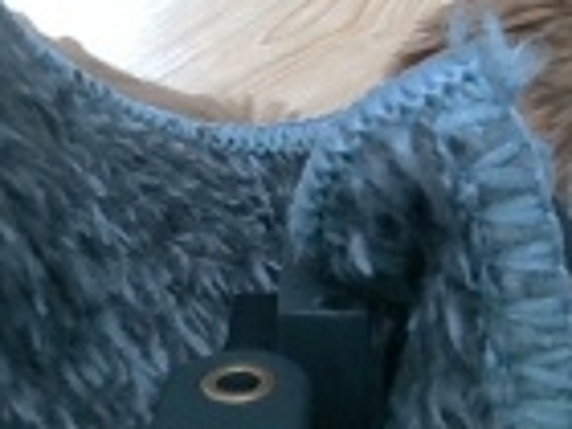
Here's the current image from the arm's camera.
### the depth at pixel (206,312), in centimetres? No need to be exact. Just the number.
14

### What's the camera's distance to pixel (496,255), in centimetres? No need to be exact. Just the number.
8

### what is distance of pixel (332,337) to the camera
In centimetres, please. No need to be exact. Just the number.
9

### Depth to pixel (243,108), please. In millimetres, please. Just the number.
246

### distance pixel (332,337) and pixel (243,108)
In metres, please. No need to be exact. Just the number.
0.16

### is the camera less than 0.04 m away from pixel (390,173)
no

